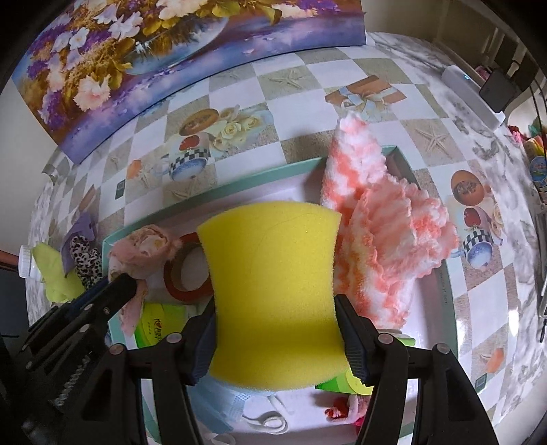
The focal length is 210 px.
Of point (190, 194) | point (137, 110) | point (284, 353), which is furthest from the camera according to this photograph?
point (137, 110)

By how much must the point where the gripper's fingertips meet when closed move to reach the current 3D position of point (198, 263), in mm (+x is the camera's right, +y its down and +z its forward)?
(-69, -17, 41)

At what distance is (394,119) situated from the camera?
16.9cm

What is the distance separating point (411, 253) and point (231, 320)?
0.302ft

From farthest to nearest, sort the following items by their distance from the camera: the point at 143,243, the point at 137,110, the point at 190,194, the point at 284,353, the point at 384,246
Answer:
the point at 137,110 > the point at 190,194 > the point at 143,243 > the point at 384,246 > the point at 284,353

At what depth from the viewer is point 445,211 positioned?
104 millimetres

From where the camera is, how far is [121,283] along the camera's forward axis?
11.6 cm

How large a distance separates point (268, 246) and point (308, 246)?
0.02 metres

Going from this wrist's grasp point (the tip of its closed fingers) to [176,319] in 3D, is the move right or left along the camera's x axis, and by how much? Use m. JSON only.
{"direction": "left", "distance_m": 0.078}

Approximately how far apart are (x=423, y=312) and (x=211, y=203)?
19.6 centimetres

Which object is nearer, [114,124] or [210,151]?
[210,151]

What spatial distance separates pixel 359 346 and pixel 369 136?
13.1 centimetres

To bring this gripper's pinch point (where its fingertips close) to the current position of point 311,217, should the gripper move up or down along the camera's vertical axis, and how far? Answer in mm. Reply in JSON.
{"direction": "up", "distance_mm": 47}

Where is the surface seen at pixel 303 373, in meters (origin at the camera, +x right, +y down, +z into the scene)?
(0.012, 0.058, 0.079)

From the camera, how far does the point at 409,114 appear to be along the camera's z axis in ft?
0.55

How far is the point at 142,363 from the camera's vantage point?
0.06m

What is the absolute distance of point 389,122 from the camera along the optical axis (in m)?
0.17

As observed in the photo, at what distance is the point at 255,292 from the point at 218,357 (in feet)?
0.13

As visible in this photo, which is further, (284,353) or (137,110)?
(137,110)

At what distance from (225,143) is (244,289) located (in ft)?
0.54

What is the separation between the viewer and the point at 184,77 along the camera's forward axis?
0.717 ft

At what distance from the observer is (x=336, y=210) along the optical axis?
0.464 feet

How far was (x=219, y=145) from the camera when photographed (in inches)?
7.66

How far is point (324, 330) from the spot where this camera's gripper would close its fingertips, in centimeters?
4.7

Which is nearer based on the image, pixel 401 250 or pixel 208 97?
pixel 401 250

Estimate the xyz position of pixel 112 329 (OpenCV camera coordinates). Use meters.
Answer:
(-0.165, 0.088, 0.148)

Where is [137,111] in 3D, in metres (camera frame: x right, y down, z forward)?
(-0.229, -0.214, 0.238)
